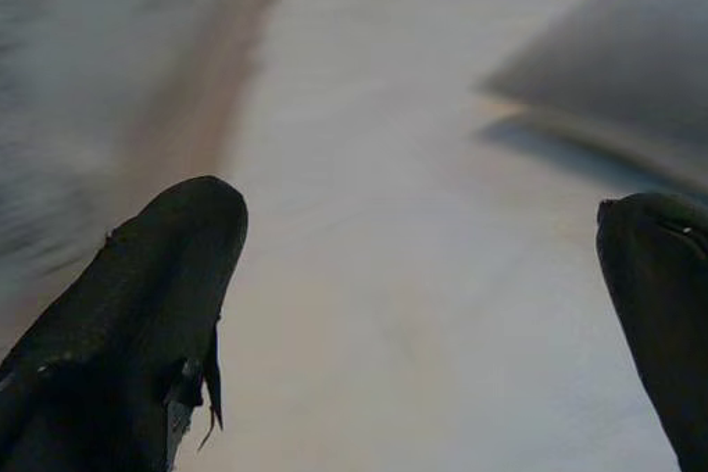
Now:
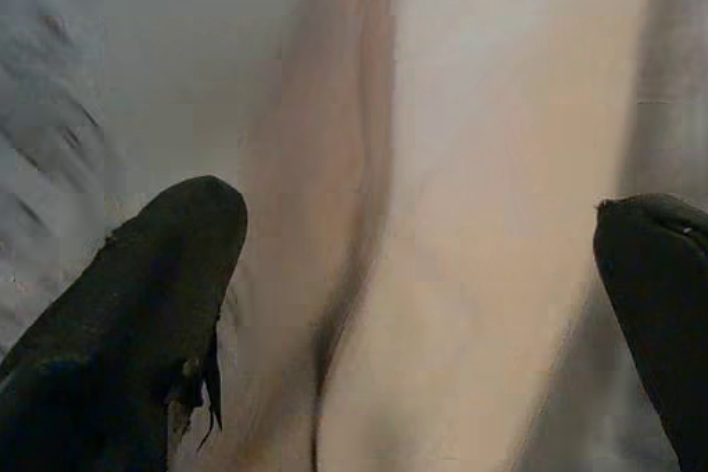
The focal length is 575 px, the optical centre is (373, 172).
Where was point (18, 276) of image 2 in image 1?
out of view
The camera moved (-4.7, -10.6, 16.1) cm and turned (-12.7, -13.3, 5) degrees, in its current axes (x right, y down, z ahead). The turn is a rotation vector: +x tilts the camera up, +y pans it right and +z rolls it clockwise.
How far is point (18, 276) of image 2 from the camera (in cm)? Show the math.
In image 1: out of view, so can't triangulate
Depth by eye: about 15.2 cm
